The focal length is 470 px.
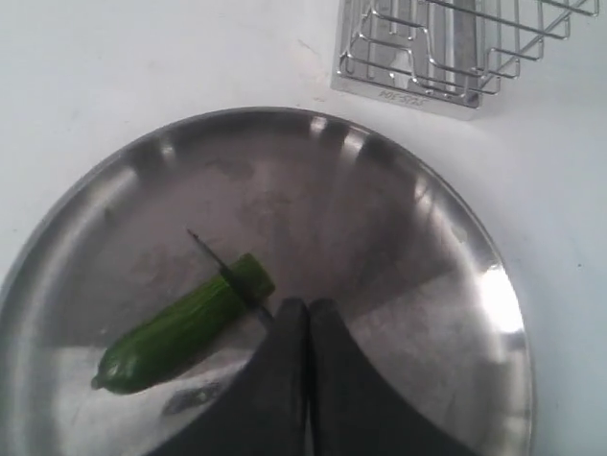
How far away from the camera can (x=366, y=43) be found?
0.328m

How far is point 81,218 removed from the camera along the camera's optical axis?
230 mm

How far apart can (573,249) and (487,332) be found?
3.99 inches

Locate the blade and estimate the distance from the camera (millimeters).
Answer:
(232, 277), 227 millimeters

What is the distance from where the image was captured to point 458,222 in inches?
11.12

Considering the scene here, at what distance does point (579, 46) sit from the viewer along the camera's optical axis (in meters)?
0.390

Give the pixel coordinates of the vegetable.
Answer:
(178,329)

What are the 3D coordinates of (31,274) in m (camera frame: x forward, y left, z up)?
(0.217, 0.123, -0.021)

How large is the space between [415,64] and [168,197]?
0.647 ft

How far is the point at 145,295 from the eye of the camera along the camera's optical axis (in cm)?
23.1

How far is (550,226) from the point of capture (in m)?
0.319

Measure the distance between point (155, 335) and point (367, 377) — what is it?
0.459 ft

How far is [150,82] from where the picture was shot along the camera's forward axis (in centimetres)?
27.7

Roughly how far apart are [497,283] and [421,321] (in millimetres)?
51

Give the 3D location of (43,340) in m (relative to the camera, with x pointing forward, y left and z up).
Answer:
(0.213, 0.115, -0.049)

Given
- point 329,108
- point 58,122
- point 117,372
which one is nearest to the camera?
point 117,372

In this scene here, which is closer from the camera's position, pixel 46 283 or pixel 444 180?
pixel 46 283

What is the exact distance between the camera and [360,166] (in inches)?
10.97

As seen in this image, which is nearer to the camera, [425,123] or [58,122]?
[58,122]
